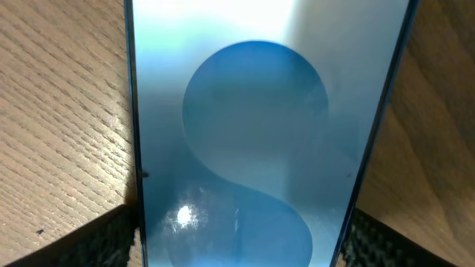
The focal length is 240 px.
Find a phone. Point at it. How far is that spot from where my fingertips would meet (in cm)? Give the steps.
Where the fingertips would meet: pixel (236, 219), depth ≈ 9.5 cm
Phone: pixel (261, 73), depth ≈ 7.5 cm
Ahead = object depth - fingertip depth = 7.5 - 9.5 = -2.0 cm
Right of the fingertips ≈ 0.8 cm
Down from the fingertips ≈ -5.2 cm
Total distance = sqrt(ahead^2 + right^2 + down^2) = sqrt((-2.0)^2 + 0.8^2 + (-5.2)^2) = 5.6 cm
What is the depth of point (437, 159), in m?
0.09
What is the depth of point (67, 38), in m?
0.07
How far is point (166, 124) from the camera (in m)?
0.08
